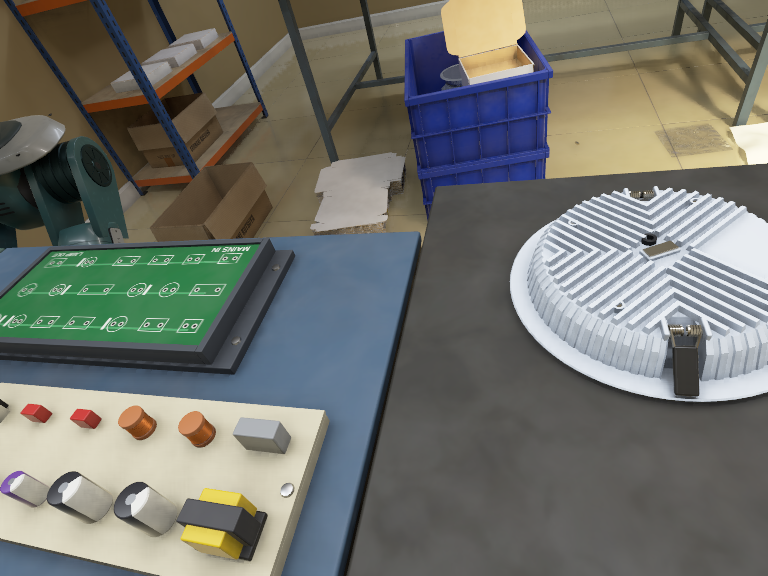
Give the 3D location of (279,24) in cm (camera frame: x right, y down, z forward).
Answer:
(-93.8, -236.6, 401.0)

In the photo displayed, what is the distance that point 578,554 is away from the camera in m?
0.200

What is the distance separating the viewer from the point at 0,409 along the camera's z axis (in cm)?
31.8

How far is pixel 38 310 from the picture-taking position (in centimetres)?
39.3

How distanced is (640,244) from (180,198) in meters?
1.928

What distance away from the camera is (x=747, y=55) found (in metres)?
2.190

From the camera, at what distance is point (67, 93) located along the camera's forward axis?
213.5cm

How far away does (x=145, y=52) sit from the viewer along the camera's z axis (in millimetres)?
2579

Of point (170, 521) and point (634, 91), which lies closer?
point (170, 521)

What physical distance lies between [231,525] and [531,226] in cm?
29.6

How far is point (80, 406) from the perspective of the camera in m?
0.313

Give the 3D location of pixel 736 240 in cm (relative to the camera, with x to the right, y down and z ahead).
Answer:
(21.5, -2.9, 27.2)

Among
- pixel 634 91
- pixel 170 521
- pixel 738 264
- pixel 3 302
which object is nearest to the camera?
pixel 170 521

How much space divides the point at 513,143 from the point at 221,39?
197.1 cm

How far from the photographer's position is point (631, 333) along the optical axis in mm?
242

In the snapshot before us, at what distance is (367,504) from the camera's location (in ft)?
0.771

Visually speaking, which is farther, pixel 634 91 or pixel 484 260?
pixel 634 91

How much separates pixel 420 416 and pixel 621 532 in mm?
112

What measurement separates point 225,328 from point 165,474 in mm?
108

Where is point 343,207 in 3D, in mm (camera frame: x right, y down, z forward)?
(-167, -332, 1842)

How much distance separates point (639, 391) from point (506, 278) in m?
0.118

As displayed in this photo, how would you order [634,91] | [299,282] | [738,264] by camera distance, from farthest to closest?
[634,91] → [299,282] → [738,264]
